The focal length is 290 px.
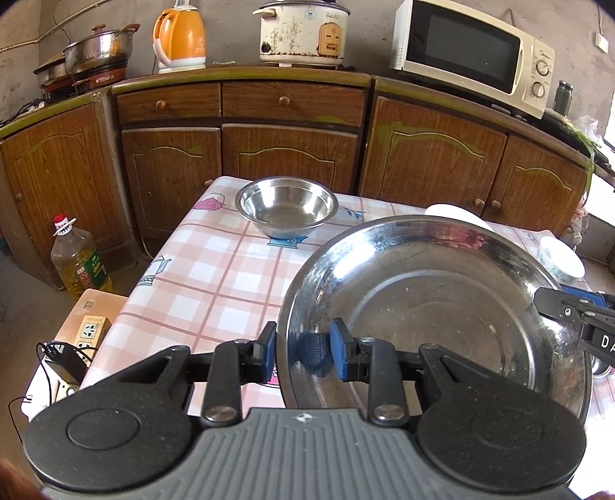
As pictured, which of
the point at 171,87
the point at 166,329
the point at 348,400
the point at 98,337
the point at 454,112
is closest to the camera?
the point at 348,400

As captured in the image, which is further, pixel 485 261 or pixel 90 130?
pixel 90 130

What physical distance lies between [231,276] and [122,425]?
0.350 m

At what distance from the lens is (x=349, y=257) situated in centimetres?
19.6

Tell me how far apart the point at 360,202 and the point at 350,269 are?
412mm

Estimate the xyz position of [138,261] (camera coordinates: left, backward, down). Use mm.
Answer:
(677, -1025, -4)

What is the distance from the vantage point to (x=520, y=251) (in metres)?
0.178

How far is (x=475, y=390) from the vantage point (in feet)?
0.207

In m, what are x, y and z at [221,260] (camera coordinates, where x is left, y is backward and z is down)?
(0.125, -0.413, -0.003)

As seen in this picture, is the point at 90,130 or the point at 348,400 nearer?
the point at 348,400

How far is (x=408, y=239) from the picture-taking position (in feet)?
0.683

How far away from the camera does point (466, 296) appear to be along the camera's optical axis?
18.8 centimetres

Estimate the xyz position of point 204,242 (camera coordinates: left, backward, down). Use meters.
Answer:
(0.161, -0.437, -0.033)

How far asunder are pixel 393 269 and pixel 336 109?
577 millimetres

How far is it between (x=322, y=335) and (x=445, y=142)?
676mm

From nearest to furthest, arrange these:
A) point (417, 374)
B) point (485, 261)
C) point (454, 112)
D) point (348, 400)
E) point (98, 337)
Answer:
point (417, 374) → point (348, 400) → point (485, 261) → point (98, 337) → point (454, 112)

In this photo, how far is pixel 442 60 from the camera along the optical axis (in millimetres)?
551

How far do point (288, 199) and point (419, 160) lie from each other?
39.4 centimetres

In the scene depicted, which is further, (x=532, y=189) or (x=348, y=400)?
(x=532, y=189)

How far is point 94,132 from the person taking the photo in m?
0.652

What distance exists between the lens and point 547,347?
5.66 inches

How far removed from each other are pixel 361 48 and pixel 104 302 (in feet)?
3.839

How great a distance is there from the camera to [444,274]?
19.8cm
